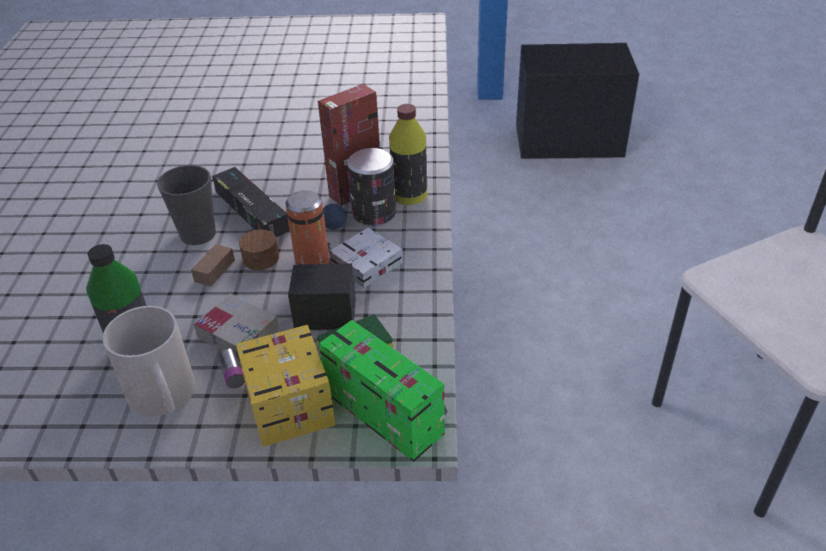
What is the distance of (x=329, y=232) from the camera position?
1317mm

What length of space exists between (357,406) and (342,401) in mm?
34

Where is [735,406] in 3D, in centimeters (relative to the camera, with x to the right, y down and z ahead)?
(87.5, 35.6, 216.6)

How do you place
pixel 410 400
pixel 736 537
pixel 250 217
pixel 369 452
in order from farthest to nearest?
pixel 736 537
pixel 250 217
pixel 369 452
pixel 410 400

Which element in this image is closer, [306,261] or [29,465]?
[29,465]

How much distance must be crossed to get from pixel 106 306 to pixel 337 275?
0.308 metres

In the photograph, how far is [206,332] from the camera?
1.118 metres

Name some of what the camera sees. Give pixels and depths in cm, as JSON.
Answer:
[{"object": "box", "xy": [347, 134], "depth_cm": 129.5}, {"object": "ball", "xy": [334, 216], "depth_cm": 129.3}]

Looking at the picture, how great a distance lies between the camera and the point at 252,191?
1349mm

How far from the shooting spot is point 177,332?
1003mm

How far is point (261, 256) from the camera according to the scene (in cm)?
123.3

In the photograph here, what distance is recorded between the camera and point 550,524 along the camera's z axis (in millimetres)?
1915

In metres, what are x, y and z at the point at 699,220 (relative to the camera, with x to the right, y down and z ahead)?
(1.001, -0.191, 2.783)

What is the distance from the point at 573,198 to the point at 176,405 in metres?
2.115

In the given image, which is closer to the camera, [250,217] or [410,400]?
[410,400]

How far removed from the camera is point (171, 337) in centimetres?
98.5

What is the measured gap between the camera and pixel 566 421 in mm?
2145

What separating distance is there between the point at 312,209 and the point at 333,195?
0.762ft
